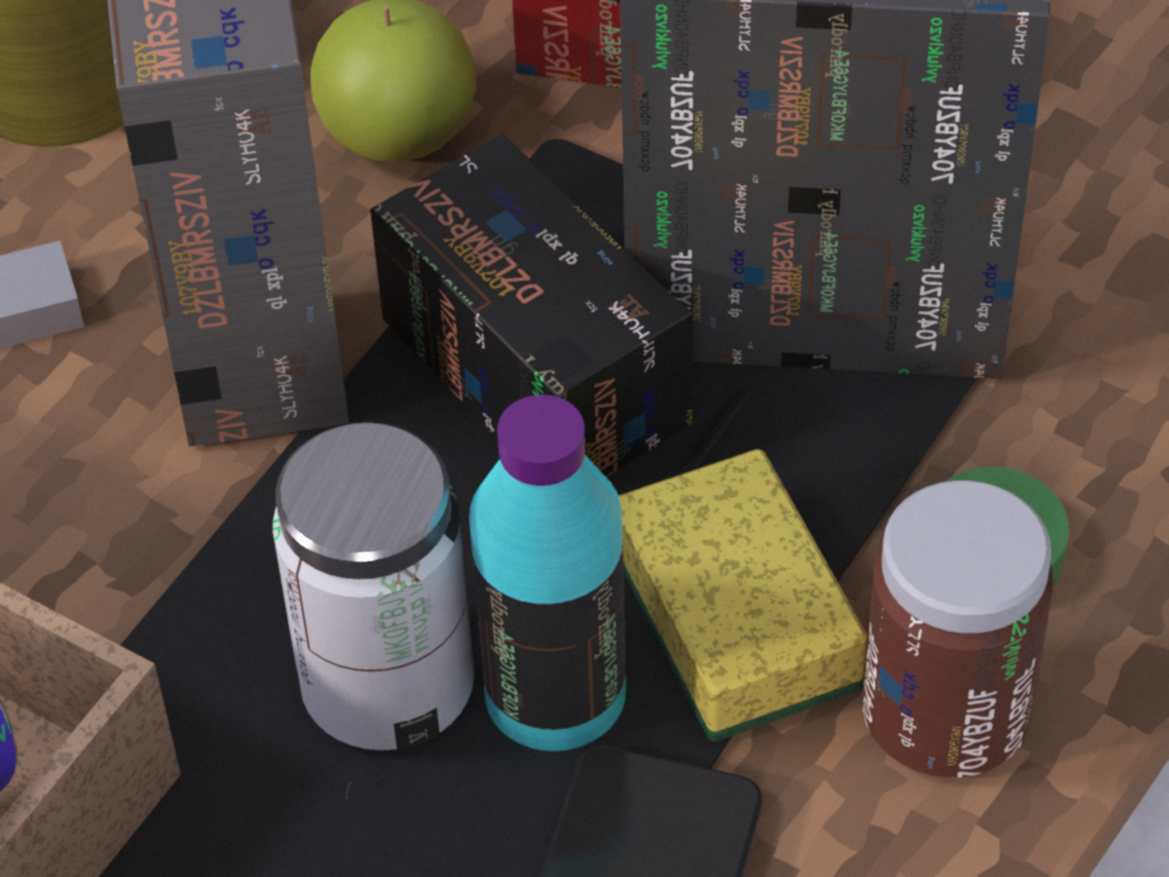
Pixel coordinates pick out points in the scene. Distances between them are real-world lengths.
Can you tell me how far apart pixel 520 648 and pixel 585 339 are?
14.4 cm

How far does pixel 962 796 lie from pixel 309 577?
263 millimetres

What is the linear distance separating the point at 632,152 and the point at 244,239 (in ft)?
0.504

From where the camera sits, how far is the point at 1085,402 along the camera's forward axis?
50.12 inches

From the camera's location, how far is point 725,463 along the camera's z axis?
3.968 ft

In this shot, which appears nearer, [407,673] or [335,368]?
[407,673]

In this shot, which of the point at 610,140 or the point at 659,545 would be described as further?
the point at 610,140

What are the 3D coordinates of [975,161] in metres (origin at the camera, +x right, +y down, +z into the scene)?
(0.150, -0.106, 1.177)

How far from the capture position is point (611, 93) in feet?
4.560

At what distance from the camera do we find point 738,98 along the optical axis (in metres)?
1.162

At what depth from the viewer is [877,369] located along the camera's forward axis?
1.280m

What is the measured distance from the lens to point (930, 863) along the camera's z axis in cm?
114.0

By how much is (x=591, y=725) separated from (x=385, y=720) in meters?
0.079

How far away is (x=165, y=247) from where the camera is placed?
46.06 inches

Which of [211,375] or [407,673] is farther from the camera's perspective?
[211,375]

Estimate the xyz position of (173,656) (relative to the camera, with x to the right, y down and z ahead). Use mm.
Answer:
(-160, 85, 1202)

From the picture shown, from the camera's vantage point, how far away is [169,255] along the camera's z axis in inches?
46.21
